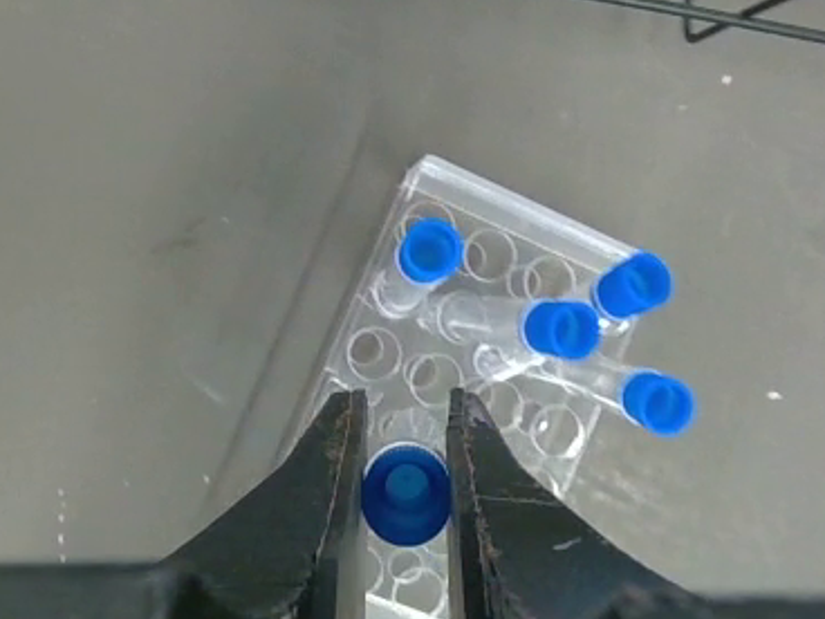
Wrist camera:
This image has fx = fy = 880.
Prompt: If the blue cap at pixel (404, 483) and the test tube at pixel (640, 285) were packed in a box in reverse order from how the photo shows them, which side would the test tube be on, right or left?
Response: left

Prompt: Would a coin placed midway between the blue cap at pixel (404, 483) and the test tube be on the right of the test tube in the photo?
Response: no

